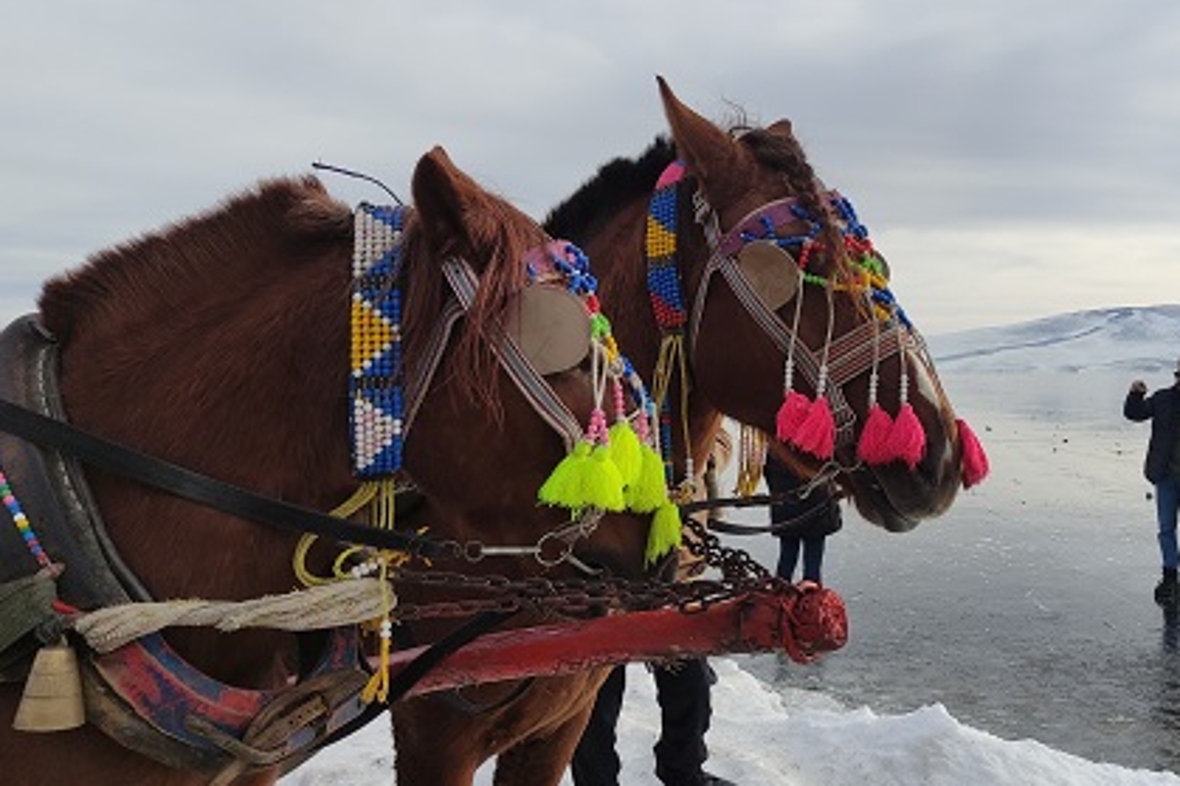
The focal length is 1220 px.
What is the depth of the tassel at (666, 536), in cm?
156.0
